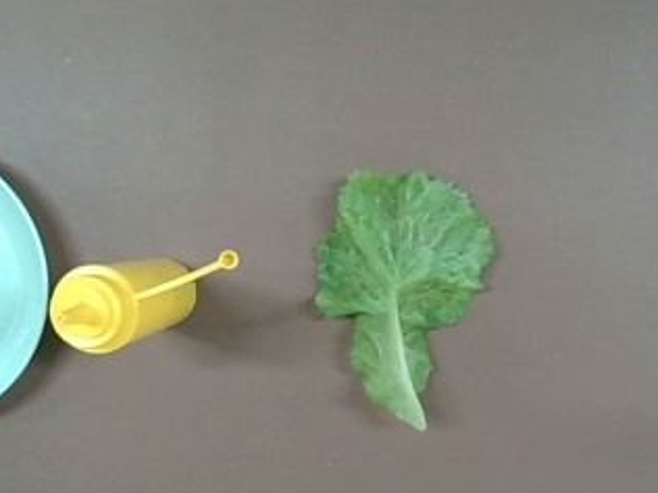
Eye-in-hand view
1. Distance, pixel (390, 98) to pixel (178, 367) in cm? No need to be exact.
approx. 24 cm
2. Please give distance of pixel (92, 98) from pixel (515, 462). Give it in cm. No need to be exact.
approx. 39 cm
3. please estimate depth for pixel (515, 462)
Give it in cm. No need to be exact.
approx. 55 cm
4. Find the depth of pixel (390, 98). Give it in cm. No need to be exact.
approx. 56 cm
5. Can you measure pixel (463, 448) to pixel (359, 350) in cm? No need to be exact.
approx. 11 cm
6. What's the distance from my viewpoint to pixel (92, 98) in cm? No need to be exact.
approx. 57 cm
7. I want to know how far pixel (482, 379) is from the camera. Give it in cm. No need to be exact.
approx. 56 cm
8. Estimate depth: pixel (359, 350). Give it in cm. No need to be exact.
approx. 54 cm
